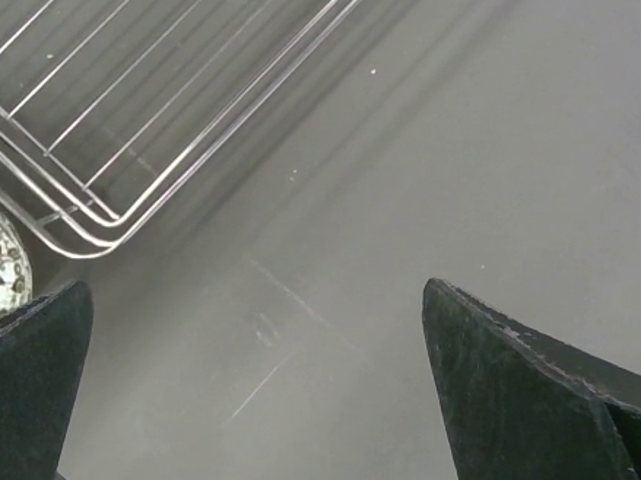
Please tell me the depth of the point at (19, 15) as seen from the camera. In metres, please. Approx. 0.330m
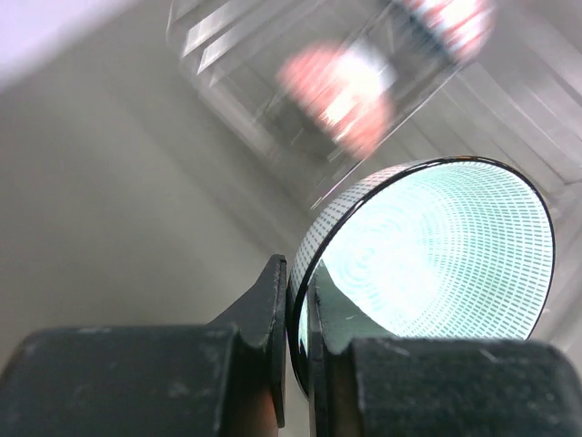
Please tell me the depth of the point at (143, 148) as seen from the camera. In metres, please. Approx. 0.363m
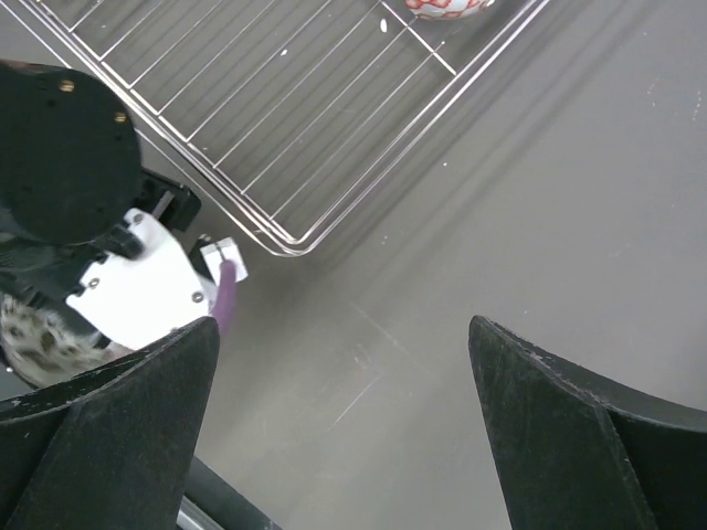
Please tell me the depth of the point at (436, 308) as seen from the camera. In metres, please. Approx. 0.376m
